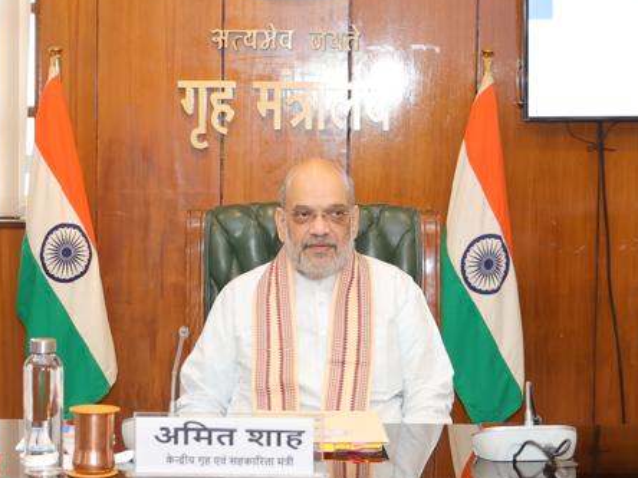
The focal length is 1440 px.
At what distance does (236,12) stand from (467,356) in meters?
1.41

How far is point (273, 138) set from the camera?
4818 millimetres

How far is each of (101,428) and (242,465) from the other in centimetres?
23

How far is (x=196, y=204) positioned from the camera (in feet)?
15.9

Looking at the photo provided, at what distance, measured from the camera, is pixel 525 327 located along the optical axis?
4.83 meters

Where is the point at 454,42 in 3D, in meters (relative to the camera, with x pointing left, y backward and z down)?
(-0.45, -4.77, -0.65)

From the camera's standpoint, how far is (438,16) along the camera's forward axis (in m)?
4.76

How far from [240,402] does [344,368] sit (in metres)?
0.28

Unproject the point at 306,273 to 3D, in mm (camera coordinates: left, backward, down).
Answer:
(29, -3412, 82)

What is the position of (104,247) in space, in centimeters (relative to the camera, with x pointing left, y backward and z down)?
(73, -488, 3)

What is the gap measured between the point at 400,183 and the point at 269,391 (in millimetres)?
1579

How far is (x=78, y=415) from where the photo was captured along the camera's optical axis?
228cm

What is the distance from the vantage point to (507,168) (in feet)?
15.7

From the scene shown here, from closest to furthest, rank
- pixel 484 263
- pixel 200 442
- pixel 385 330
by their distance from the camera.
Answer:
pixel 200 442 < pixel 385 330 < pixel 484 263

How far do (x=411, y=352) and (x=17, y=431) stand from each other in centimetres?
110

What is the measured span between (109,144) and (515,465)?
9.12 feet

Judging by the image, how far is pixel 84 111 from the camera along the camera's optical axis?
15.8 ft

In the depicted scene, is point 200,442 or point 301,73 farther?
point 301,73

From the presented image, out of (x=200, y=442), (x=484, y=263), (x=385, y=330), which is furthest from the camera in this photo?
(x=484, y=263)

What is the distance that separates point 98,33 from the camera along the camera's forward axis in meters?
4.81

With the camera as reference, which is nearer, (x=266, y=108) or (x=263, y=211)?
(x=263, y=211)

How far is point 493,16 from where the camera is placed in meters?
4.76

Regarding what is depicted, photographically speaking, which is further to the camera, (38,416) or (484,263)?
(484,263)
